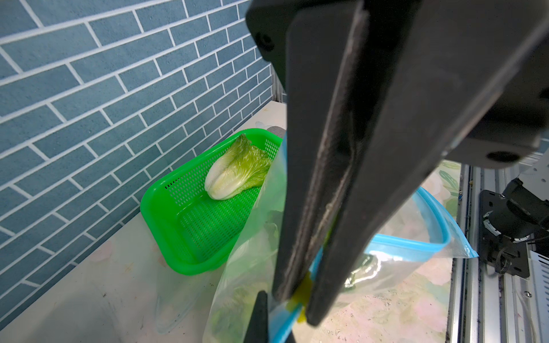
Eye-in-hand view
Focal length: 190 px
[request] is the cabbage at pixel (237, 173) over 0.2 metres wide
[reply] No
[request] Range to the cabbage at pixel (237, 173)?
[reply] 48 centimetres
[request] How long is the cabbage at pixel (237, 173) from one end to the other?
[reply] 16 centimetres
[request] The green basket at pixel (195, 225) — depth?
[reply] 49 centimetres
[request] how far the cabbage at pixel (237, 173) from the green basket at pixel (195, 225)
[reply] 16 centimetres
